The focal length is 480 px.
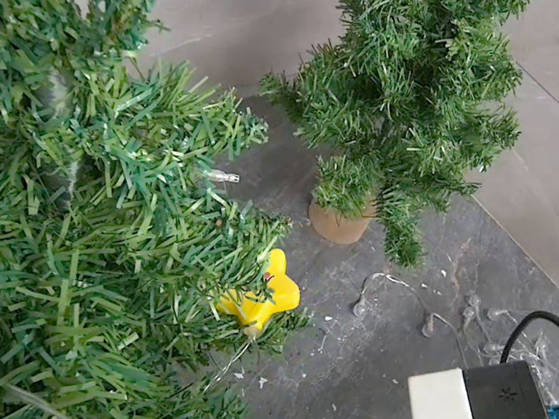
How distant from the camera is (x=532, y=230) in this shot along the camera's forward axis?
801mm

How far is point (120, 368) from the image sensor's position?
197mm

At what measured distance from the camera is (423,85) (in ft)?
1.512

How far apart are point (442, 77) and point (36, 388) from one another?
381 millimetres

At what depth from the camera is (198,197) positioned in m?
0.230

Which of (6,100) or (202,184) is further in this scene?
(202,184)

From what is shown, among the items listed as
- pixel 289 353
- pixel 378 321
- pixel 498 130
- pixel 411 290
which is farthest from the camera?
pixel 411 290

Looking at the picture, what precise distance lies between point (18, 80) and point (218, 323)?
151 millimetres

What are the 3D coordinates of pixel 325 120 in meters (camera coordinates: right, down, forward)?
(0.048, -0.077, 0.469)

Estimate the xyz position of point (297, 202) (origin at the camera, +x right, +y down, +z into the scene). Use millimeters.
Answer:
(30, -7, 669)

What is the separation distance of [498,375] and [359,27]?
1.146 feet

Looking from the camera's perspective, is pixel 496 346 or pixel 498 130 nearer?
pixel 498 130

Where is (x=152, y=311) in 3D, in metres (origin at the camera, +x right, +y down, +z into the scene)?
(-0.055, 0.044, 0.231)

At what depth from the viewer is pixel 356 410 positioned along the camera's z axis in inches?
19.61

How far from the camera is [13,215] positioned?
0.205 m

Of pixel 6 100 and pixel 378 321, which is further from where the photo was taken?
pixel 378 321

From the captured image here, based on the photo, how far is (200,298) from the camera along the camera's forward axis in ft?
0.793

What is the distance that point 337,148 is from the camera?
48.3 cm

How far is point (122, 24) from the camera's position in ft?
0.541

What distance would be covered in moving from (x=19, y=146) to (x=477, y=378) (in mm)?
189

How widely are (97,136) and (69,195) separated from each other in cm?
2.9

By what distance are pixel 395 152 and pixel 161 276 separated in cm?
33.1

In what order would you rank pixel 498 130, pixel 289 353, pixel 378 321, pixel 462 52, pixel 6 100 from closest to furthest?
pixel 6 100 < pixel 462 52 < pixel 498 130 < pixel 289 353 < pixel 378 321
